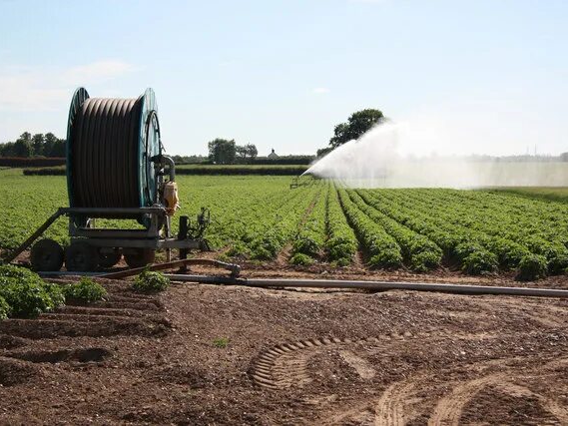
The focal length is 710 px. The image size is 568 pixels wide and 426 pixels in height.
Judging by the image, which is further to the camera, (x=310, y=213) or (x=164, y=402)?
(x=310, y=213)

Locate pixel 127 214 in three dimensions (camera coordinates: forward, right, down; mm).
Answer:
(15626, -3428, 44)

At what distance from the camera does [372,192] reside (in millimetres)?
60110

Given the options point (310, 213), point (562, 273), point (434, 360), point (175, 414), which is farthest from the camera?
point (310, 213)

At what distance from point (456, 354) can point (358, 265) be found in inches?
365

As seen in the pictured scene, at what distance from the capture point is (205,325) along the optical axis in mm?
10474

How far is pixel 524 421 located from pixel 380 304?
5413 millimetres

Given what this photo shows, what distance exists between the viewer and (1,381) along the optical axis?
7923mm

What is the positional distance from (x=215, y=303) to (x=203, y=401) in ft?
14.5

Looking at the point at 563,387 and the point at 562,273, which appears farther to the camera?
the point at 562,273

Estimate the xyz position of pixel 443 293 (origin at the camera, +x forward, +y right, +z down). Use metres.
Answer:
(13.76, 3.07, 1.56)

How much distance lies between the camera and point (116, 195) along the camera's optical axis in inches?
613

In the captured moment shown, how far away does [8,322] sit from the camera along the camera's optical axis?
31.9 feet

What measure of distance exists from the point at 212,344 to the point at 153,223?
6429 mm

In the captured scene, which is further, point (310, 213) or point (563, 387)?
point (310, 213)

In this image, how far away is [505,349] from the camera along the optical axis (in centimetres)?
970

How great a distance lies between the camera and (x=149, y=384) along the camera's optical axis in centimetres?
796

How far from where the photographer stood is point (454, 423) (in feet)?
22.5

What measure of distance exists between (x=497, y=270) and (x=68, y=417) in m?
12.8

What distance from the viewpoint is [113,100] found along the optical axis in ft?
52.4

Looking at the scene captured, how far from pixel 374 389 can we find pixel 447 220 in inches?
826

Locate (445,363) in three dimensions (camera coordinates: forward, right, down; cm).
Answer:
(900, 204, 190)

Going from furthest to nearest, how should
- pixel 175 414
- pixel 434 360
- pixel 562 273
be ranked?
pixel 562 273, pixel 434 360, pixel 175 414
